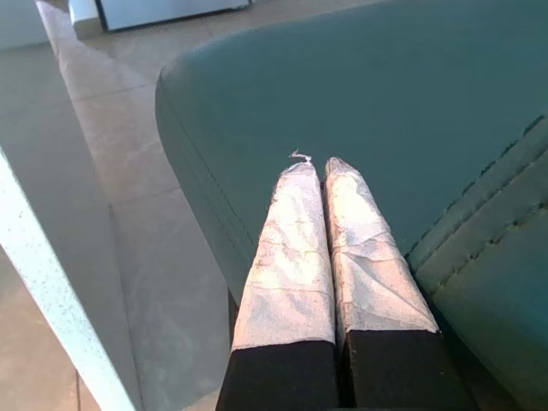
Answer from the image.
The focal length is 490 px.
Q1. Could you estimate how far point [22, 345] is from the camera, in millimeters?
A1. 898 mm

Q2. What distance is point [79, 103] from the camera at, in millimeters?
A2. 1506 mm

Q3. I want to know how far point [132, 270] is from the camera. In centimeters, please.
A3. 101.2 cm

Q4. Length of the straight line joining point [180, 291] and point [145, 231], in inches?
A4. 7.8 in

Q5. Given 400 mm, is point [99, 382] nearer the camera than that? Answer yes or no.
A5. no

